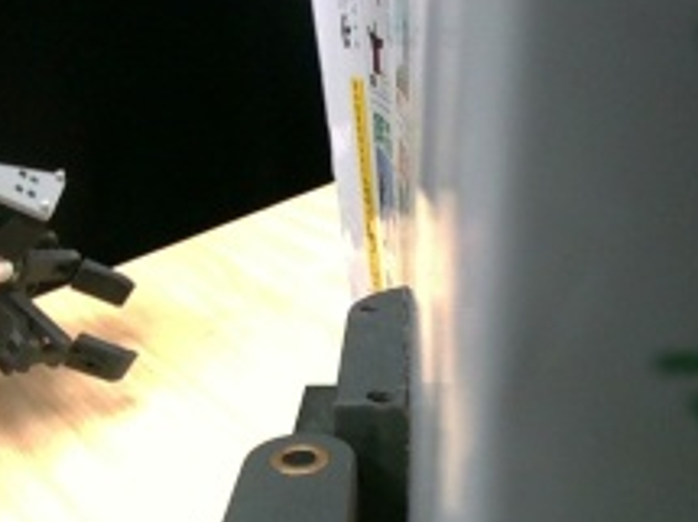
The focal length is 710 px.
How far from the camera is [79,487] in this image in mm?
401

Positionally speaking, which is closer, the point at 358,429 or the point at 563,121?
the point at 563,121

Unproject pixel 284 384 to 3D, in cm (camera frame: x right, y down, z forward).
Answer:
(-4.2, 8.2, 46.5)

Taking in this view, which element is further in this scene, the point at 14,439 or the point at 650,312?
the point at 14,439

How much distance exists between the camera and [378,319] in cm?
11.5

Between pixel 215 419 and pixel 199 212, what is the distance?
4.374ft

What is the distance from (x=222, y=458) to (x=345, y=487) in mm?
349

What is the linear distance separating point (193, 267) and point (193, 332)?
110mm

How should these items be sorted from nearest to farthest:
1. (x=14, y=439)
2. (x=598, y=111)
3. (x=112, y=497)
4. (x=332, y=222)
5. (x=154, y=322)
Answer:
1. (x=598, y=111)
2. (x=112, y=497)
3. (x=14, y=439)
4. (x=154, y=322)
5. (x=332, y=222)

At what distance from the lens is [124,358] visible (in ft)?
1.502

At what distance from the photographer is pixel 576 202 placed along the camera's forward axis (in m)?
0.040

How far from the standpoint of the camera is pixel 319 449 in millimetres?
84

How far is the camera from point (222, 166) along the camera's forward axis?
170.8 centimetres

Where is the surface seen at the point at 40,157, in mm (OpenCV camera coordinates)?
(-591, -198, 1424)

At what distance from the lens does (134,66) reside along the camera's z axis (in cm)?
149.0

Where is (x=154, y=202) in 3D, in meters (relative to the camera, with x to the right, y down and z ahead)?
(-0.432, -0.129, 1.633)

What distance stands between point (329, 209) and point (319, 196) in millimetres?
37

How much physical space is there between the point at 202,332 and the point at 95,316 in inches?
3.95

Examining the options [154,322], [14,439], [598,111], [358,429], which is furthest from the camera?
[154,322]

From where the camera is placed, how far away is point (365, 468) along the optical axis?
0.091m

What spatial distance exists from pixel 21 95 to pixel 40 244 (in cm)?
99.0

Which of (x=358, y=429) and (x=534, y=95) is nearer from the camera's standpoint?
(x=534, y=95)

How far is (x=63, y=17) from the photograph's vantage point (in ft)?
4.510
